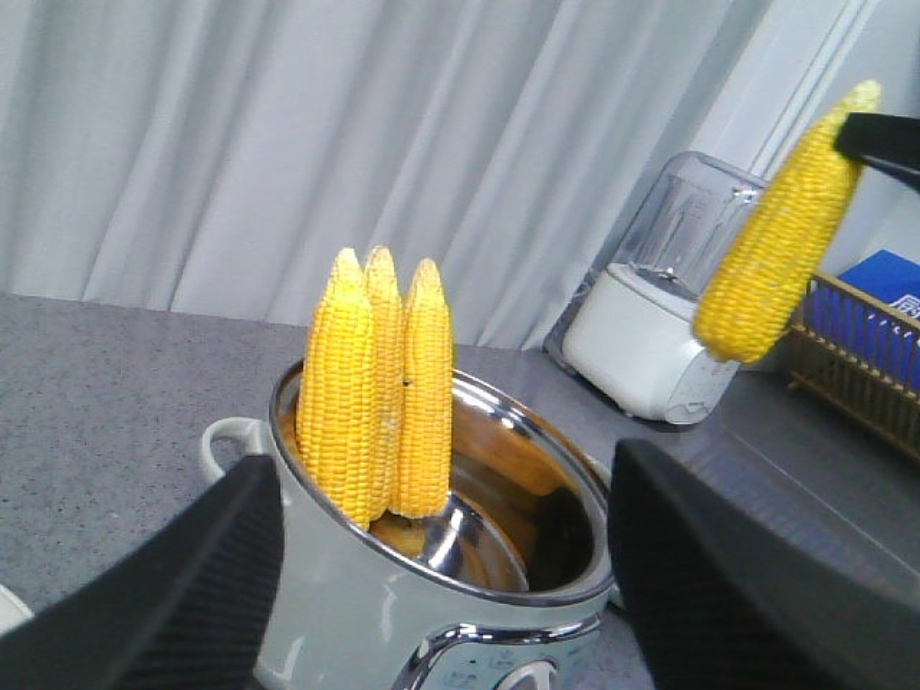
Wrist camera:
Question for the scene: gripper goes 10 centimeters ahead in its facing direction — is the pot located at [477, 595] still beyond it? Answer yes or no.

Yes.

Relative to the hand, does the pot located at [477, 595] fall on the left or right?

right

